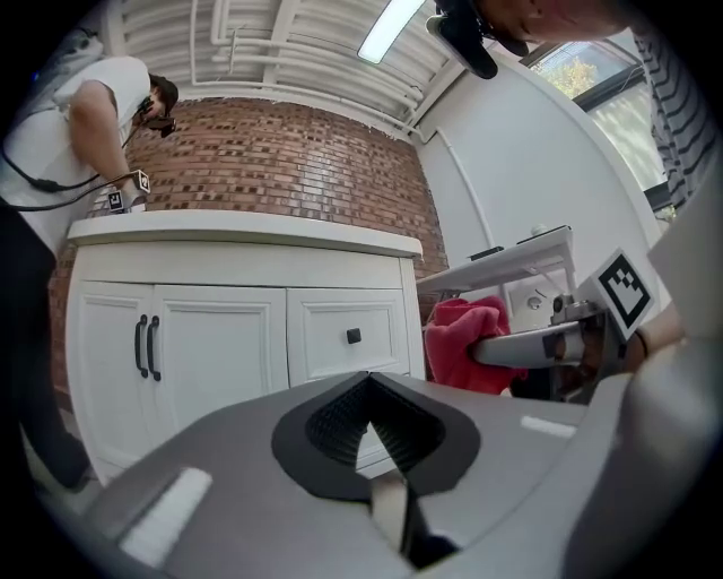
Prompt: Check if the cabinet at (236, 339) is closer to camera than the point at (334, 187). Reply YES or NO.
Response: YES

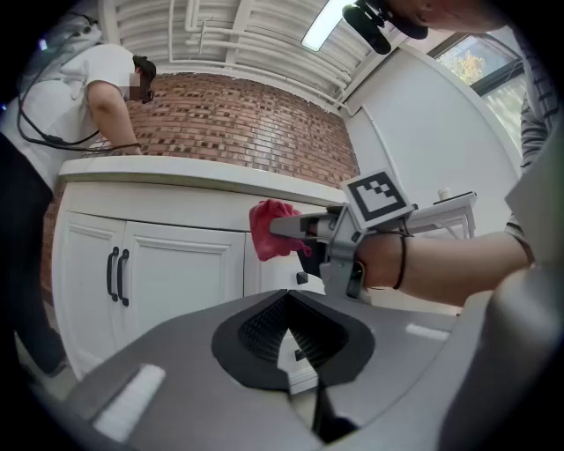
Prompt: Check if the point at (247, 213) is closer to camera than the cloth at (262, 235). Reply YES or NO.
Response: NO

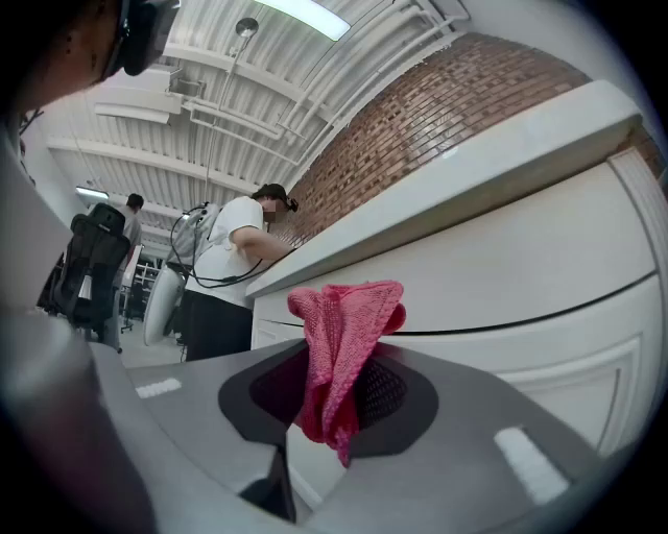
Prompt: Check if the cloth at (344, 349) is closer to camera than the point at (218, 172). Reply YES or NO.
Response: YES

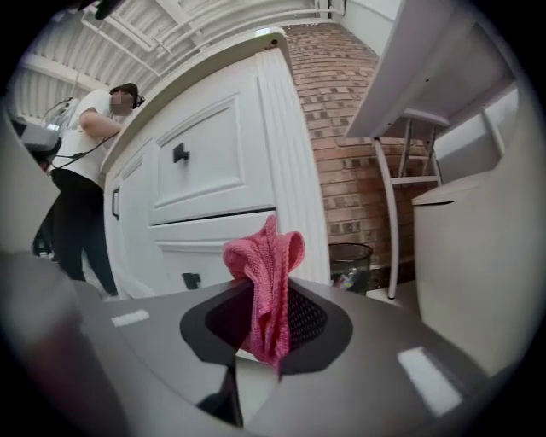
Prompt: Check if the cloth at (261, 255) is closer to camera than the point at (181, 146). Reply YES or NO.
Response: YES

